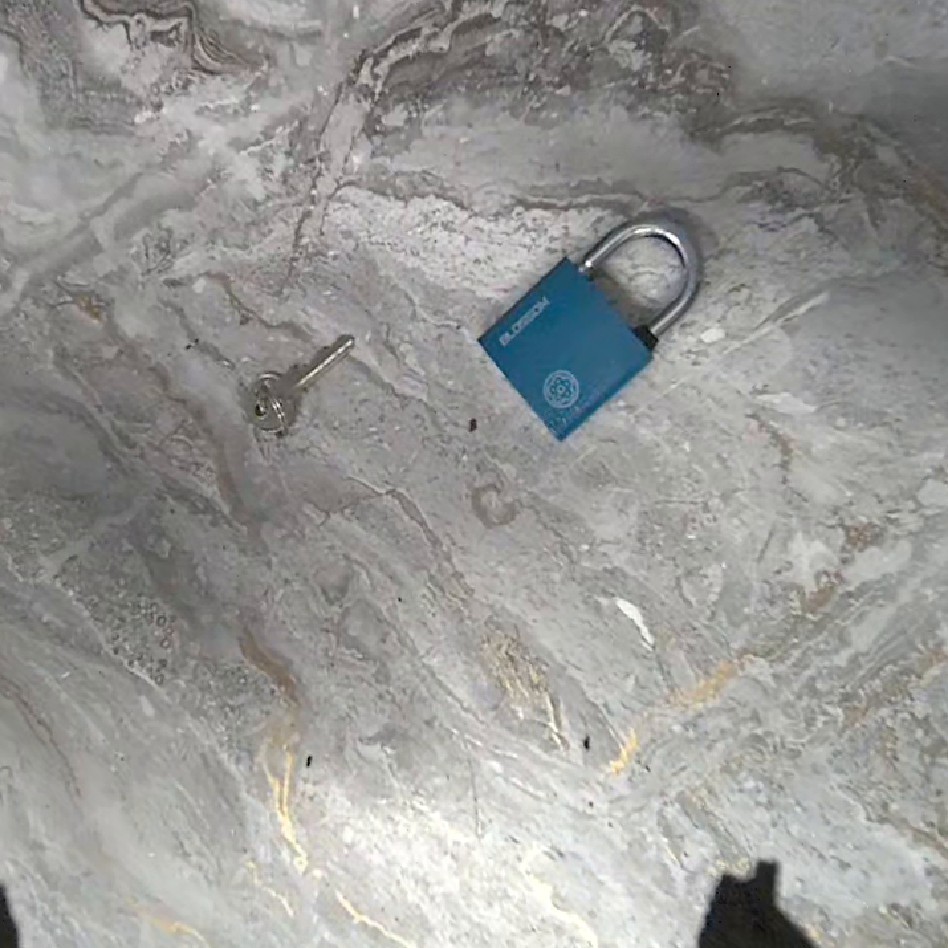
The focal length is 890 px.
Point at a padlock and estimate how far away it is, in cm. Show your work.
Position in the image: (570, 350)
Edge pixels: (558, 262), (649, 360)
Apparent size = √((649 - 558)² + (360 - 262)²) = 134 px
Physical size ≈ 3.6 cm
Depth = focal length × physical size / apparent size = 890 × 3.6 / 134 = 23.9 cm
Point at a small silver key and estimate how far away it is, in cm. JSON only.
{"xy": [279, 390], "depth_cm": 29.7}
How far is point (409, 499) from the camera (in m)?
0.281
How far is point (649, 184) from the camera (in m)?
0.259
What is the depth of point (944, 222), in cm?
23.2
